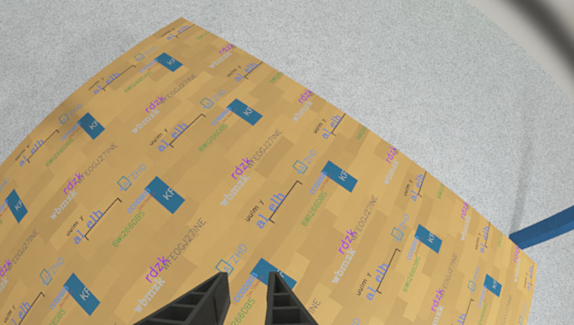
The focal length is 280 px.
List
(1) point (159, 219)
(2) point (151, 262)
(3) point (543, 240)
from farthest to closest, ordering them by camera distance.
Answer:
(3) point (543, 240), (1) point (159, 219), (2) point (151, 262)

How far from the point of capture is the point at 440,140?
56.64 inches

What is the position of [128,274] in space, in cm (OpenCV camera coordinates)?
(-18.8, 13.4, 28.2)

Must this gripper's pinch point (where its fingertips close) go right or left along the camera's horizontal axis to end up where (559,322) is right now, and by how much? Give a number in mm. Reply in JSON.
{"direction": "right", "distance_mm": 1846}

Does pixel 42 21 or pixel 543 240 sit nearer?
pixel 543 240

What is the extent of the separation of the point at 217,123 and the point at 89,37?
1548mm

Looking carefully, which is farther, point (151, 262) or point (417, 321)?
point (417, 321)

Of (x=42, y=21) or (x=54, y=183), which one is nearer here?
(x=54, y=183)

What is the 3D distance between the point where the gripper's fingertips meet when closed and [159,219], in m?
0.240

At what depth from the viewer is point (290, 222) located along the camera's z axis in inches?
14.09

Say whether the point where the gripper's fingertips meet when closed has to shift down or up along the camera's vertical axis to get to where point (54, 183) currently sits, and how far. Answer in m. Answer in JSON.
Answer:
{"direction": "up", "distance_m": 0.032}

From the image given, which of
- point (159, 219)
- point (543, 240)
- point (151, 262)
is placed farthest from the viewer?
point (543, 240)

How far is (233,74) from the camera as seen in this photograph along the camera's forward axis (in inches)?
17.89

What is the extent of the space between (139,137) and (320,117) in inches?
11.02

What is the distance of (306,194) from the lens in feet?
1.250

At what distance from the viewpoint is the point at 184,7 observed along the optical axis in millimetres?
1535

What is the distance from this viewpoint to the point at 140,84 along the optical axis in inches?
16.06

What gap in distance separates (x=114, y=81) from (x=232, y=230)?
320mm

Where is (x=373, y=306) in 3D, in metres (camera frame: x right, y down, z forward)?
(0.114, 0.188, 0.325)

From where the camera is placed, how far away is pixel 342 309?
31.7 centimetres

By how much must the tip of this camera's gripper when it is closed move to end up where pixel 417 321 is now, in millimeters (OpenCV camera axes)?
(201, 161, 195)

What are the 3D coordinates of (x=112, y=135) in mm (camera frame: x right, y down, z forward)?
(-255, -40, 358)

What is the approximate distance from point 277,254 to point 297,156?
0.143m

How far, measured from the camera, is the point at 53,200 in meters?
0.294

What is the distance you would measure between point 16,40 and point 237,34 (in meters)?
1.612

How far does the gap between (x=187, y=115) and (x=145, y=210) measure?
155 mm

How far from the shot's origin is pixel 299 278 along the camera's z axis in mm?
326
